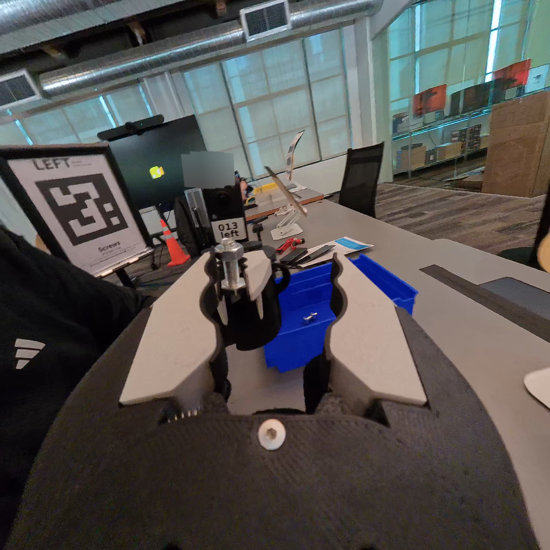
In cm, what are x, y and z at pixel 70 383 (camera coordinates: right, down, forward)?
(-23.8, 12.7, 26.9)

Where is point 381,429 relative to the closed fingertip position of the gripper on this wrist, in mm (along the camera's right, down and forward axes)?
(23, 49, -102)

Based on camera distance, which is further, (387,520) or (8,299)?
(8,299)

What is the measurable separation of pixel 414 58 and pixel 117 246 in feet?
19.454

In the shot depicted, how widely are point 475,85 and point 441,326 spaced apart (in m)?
5.868

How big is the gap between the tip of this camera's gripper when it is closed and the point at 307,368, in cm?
34.5

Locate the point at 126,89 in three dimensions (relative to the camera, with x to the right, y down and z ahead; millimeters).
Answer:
(-2582, -3236, 4019)

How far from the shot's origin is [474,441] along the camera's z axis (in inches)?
2.06

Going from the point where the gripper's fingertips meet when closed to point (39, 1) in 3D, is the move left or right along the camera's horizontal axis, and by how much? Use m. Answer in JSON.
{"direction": "left", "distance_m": 2.131}

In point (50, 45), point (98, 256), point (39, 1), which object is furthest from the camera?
point (50, 45)

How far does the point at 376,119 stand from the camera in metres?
4.560

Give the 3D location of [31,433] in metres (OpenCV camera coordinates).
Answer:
(-0.230, 0.150, 0.217)

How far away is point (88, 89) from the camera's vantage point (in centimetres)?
359.5

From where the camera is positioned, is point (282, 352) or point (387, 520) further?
point (282, 352)

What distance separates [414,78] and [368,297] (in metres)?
6.073

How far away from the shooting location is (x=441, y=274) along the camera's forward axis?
59.9 cm

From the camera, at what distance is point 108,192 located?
63.5 cm

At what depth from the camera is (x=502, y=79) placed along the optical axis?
3.923m

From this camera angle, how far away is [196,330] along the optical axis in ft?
0.259

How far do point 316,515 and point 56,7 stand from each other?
12.690 ft

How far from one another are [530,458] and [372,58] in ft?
19.140

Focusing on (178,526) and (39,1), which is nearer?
(178,526)

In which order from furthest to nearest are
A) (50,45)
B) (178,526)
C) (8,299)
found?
(50,45), (8,299), (178,526)

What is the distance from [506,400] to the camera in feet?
1.034

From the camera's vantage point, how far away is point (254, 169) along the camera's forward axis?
16.180ft

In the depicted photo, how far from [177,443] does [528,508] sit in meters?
0.383

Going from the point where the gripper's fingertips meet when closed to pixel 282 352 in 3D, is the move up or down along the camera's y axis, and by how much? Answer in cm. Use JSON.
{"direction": "down", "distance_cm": 15.6}
